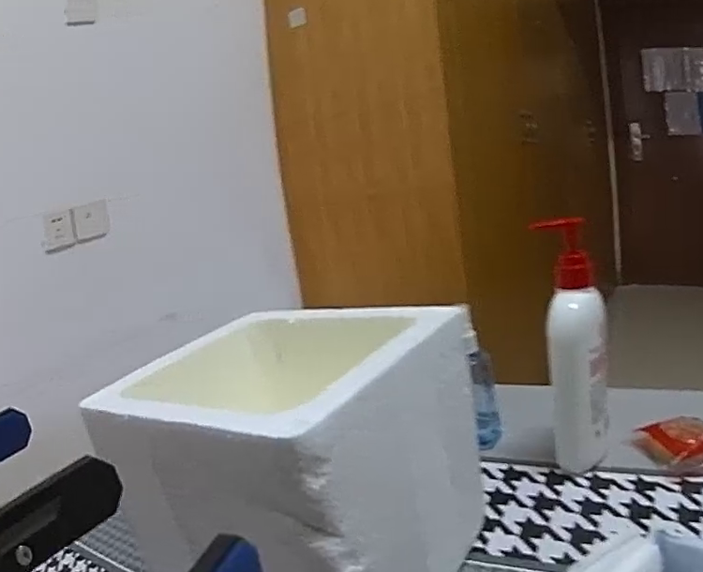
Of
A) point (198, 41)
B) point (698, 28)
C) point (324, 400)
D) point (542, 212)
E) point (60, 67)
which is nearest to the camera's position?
point (324, 400)

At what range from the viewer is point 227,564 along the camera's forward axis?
0.320 ft

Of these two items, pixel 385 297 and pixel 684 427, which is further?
pixel 385 297

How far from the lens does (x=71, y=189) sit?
4.002ft

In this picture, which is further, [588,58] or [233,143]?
[588,58]

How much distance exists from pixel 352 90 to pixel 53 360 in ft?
3.472

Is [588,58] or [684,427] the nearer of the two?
[684,427]

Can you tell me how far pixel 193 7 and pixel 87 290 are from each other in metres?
0.826

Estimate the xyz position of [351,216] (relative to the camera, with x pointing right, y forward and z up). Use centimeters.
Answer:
(-0.6, 171.2, 20.7)

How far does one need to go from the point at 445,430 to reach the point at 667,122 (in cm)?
369.0

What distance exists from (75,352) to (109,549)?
893 mm

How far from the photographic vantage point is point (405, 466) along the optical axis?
28.1 cm

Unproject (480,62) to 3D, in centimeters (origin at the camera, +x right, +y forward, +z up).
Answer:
(35.9, 165.4, 69.9)

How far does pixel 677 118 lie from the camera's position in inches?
125.65

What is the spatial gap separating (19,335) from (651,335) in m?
2.739

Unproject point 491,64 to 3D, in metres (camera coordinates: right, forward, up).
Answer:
(0.412, 1.729, 0.728)

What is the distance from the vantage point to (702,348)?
93.01 inches

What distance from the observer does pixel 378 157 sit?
5.286 feet

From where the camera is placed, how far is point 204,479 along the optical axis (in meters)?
0.256

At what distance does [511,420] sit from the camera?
20.81 inches

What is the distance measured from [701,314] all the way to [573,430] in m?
2.984

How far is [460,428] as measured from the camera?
34.5 cm

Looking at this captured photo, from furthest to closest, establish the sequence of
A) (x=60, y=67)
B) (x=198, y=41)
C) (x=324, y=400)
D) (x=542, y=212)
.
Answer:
(x=542, y=212) → (x=198, y=41) → (x=60, y=67) → (x=324, y=400)
